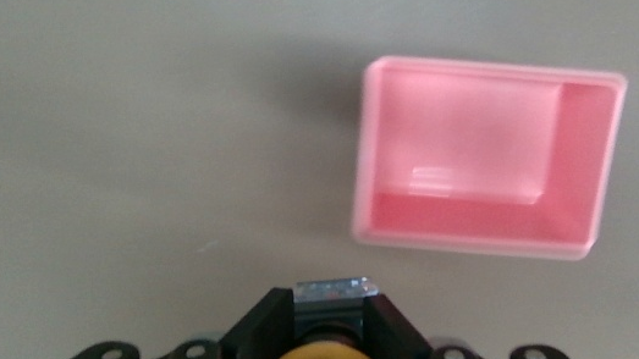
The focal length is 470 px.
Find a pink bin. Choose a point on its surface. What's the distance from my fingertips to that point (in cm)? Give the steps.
Where the fingertips would meet: pixel (332, 314), depth ≈ 16.4 cm
Pink bin: pixel (484, 158), depth ≈ 34.6 cm
Forward = object depth − fingertip depth = 34.6 − 16.4 = 18.2 cm
Right of the fingertips ≈ 9.9 cm
Down from the fingertips ≈ -4.8 cm
Distance = √(forward² + right² + down²) = √(18.2² + 9.9² + (-4.8)²) = 21.3 cm
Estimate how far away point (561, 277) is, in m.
0.369
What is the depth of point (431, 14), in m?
0.325
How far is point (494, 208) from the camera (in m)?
0.331
